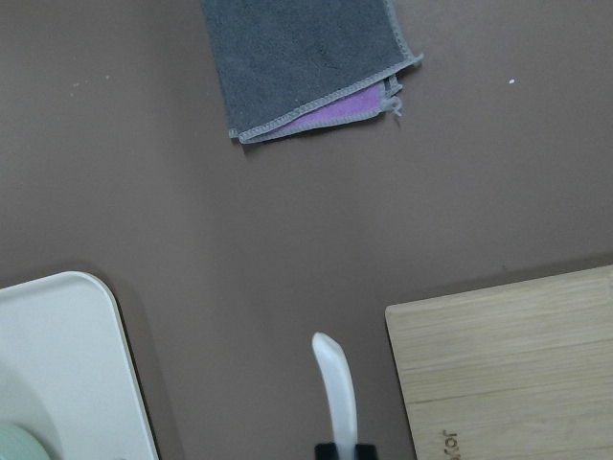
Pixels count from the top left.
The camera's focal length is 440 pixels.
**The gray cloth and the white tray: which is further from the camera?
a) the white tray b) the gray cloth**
a

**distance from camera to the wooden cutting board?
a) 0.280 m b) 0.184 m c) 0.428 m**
a

